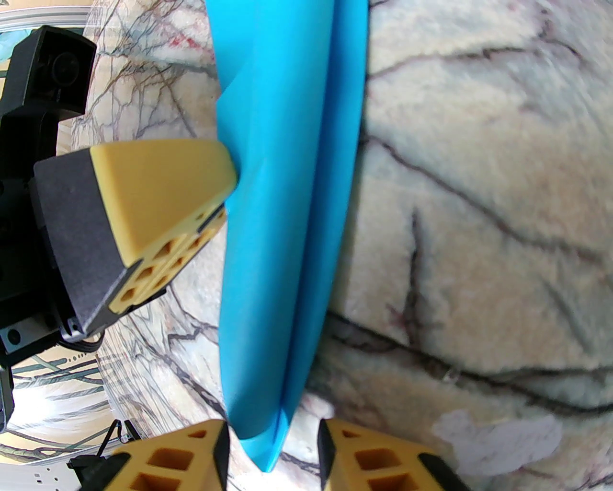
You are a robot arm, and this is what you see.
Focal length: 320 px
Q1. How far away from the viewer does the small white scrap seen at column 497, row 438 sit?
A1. 51mm

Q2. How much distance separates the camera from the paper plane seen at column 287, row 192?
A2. 69mm

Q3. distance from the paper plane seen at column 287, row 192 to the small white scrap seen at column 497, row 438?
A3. 79mm

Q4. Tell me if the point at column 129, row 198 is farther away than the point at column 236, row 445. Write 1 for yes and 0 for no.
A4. 0

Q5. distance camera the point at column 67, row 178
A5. 77mm

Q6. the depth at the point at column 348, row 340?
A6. 83mm

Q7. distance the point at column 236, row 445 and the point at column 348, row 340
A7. 112mm

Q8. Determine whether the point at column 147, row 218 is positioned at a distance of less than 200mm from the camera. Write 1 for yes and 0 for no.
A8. 1

